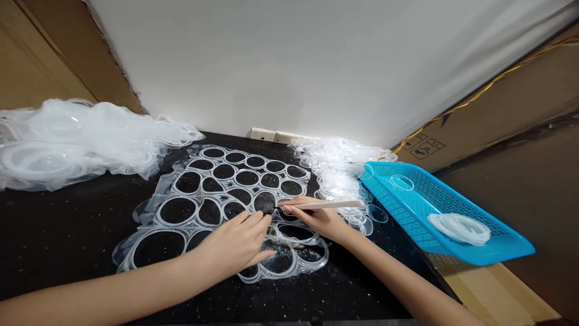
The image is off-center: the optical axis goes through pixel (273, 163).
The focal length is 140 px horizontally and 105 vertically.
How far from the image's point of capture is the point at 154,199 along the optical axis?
257 millimetres

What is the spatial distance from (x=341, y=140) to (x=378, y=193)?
241 mm

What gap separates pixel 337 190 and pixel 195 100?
20.33 inches

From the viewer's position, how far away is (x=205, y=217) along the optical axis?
0.823ft

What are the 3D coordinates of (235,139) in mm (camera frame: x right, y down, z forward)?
(-125, -104, 468)

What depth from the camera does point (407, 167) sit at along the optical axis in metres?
0.429

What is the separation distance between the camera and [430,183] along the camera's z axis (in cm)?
39.1

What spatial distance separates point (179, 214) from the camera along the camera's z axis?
0.242 m

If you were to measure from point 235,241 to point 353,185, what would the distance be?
0.317 meters

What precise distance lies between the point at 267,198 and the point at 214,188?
11.8 cm

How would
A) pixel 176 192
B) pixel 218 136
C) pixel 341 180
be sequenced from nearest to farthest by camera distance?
pixel 176 192, pixel 341 180, pixel 218 136

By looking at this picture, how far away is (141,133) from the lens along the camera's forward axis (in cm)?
31.4

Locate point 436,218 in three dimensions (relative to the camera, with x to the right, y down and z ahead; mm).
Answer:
(379, 169, 326)

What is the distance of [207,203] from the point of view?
0.271 metres

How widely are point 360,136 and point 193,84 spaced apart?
1.827ft

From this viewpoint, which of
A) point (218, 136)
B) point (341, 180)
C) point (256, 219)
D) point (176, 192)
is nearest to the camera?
point (256, 219)

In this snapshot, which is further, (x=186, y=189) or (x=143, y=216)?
(x=186, y=189)

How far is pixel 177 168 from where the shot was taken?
32.2cm

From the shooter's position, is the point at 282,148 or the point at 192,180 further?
the point at 282,148

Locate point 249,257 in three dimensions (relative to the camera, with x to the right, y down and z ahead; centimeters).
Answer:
(-2.9, 15.7, 17.8)

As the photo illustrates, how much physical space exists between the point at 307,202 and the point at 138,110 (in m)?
0.554

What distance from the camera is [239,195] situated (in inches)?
11.69

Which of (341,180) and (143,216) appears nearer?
(143,216)
